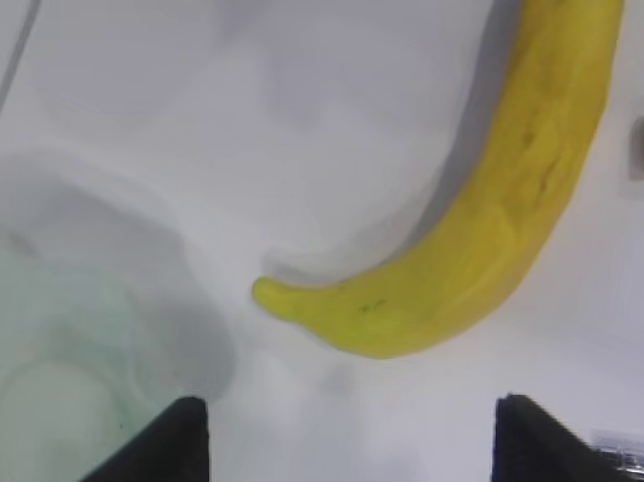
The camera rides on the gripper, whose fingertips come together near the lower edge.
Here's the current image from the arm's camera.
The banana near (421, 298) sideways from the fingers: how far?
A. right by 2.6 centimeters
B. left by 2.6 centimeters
A.
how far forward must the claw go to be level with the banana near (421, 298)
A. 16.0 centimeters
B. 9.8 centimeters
B.
